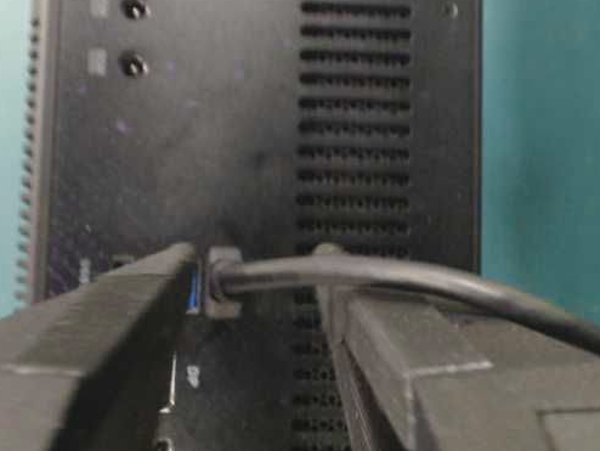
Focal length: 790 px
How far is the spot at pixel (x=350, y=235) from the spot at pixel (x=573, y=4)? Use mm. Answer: My estimate is 234 mm.
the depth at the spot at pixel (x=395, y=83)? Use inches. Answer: 7.6 in or so.
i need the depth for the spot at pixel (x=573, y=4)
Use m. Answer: 0.367 m from the camera.
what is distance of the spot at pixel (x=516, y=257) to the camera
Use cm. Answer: 36.5 cm.
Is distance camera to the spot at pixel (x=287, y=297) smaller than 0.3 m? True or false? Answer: true
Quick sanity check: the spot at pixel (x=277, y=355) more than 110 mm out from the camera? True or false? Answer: true
